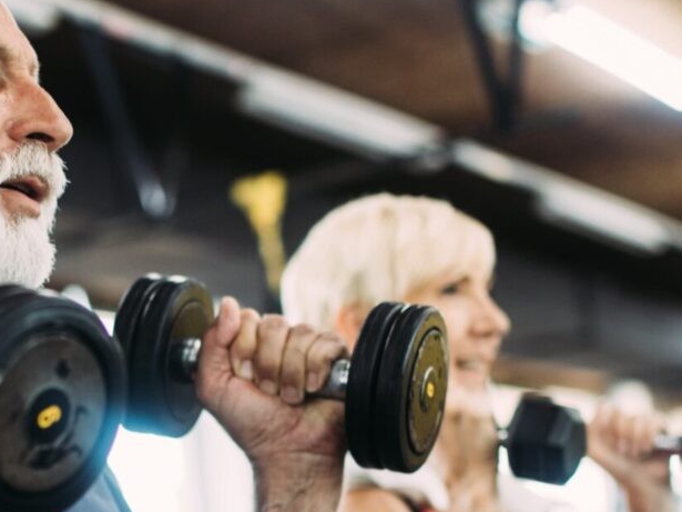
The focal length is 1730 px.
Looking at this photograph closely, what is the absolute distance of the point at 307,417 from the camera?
1.55 meters

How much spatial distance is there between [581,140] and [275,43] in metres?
2.45

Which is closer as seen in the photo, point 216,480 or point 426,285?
point 426,285

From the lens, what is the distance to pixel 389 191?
9.26m

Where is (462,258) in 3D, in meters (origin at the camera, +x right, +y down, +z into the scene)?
(0.17, 0.00, 2.49)

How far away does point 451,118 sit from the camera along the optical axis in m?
8.05

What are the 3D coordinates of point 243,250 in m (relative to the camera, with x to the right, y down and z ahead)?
(-0.47, -0.03, 8.25)

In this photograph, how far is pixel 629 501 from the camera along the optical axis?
2789 millimetres

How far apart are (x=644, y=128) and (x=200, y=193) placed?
2201mm

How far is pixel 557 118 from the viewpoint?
6101 mm

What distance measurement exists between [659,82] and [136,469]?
369cm

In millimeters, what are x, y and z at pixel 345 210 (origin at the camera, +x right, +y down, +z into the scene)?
(6, -67, 2580)

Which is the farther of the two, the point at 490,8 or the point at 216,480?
the point at 216,480

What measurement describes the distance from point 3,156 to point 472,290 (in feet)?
3.87

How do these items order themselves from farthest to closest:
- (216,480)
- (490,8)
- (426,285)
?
(216,480)
(490,8)
(426,285)

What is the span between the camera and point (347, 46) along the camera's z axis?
267 inches

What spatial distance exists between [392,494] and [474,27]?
12.3 ft

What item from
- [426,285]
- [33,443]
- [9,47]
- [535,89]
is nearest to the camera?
[33,443]

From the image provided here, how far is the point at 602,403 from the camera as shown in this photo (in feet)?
9.63

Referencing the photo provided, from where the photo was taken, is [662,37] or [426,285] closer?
[426,285]

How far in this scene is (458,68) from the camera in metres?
7.29

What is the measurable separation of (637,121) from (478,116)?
2.80 ft

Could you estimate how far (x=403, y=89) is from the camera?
748 cm
